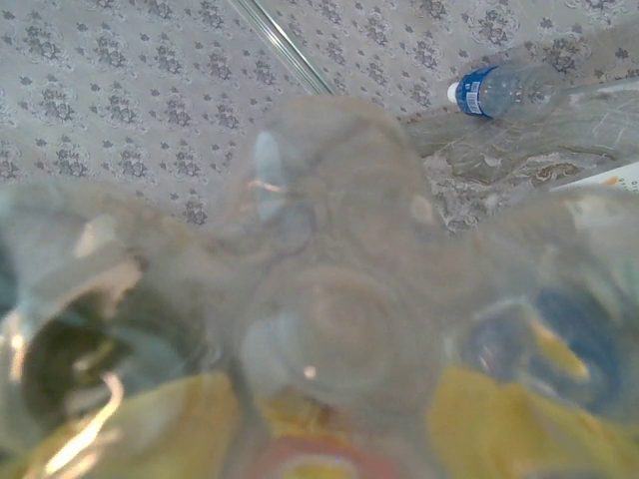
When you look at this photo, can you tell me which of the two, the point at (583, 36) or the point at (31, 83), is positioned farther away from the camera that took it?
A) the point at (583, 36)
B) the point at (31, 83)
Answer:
B
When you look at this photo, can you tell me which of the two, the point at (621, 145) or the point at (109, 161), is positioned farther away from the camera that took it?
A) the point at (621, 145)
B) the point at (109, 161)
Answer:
B
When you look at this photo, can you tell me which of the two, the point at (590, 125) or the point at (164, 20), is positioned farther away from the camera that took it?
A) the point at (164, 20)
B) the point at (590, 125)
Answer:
A
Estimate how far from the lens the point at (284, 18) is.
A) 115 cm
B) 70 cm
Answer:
B
